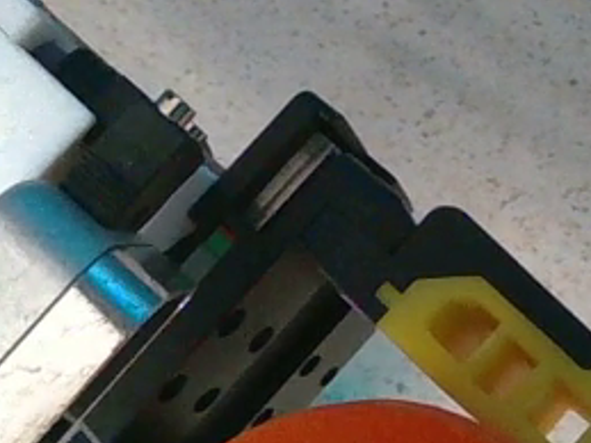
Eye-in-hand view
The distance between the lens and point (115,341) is 10.6 cm.
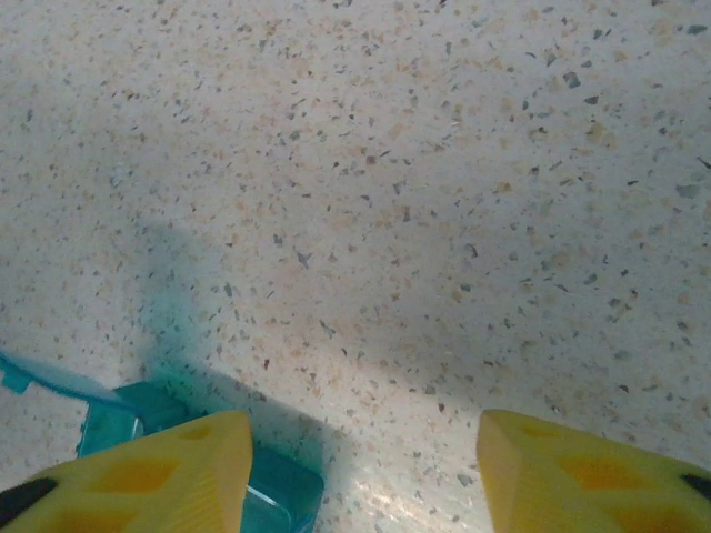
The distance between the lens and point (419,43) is 13.0 cm.
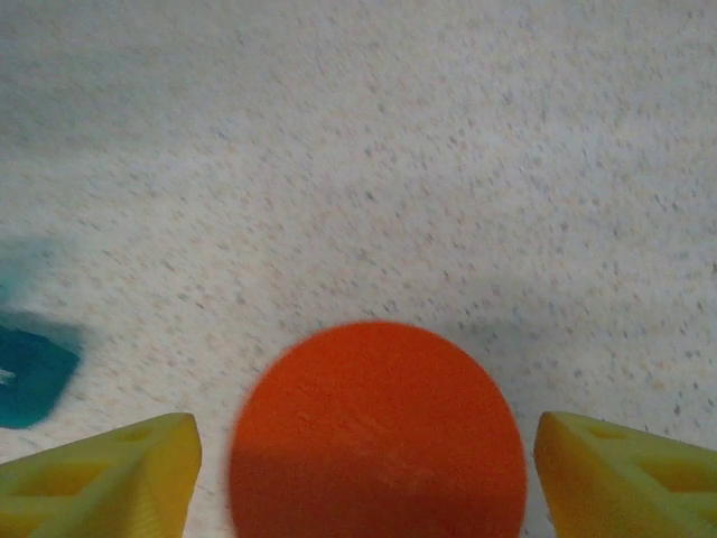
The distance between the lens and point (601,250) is 20.3 cm.
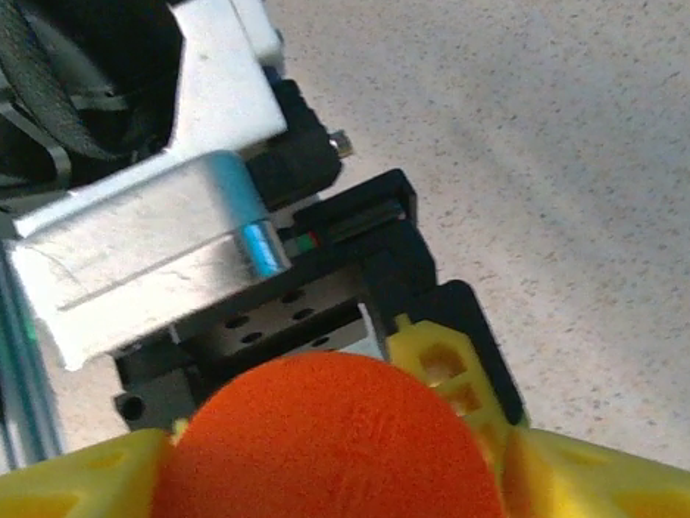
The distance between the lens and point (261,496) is 7.8 cm.
